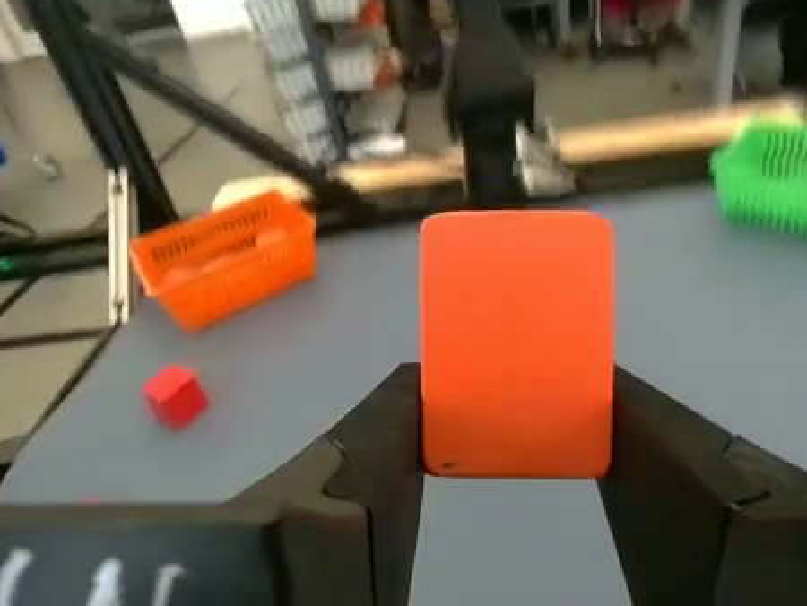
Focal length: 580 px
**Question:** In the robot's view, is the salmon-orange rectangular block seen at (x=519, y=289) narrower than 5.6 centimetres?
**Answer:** Yes.

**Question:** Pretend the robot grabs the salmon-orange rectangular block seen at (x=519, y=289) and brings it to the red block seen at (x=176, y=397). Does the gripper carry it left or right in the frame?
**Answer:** left

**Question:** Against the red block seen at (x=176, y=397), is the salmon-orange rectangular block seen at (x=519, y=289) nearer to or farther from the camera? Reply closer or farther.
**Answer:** closer

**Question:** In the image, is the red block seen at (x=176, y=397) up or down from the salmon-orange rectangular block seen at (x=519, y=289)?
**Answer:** down

